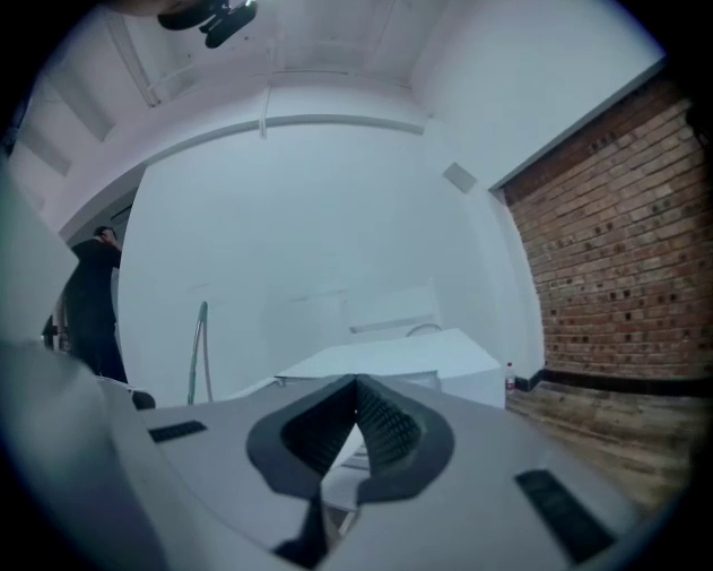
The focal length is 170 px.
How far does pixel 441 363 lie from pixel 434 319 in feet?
0.924

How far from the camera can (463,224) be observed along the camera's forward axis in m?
1.012

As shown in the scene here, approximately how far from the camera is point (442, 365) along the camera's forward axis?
9.88 inches

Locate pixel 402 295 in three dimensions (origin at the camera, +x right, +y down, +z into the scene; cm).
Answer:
(16.2, 3.6, 58.3)

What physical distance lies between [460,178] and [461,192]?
0.118m

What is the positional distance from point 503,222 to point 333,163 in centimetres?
117.1

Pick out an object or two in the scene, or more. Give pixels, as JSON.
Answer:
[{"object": "person", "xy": [95, 302]}]

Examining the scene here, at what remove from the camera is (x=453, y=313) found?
866 millimetres

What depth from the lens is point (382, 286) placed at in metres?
0.810

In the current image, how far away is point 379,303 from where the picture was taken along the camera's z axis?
61.4 cm

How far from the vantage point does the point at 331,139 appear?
0.932 meters

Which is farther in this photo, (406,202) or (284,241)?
(406,202)

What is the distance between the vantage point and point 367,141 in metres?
0.987

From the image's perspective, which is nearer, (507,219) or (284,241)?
(284,241)

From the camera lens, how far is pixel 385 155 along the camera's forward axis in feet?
3.249

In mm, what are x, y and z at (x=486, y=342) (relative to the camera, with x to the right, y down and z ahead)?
(815, 354, 886)

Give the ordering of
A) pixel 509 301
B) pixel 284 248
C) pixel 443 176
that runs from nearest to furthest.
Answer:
1. pixel 284 248
2. pixel 509 301
3. pixel 443 176

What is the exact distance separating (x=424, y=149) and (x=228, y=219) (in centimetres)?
145.0
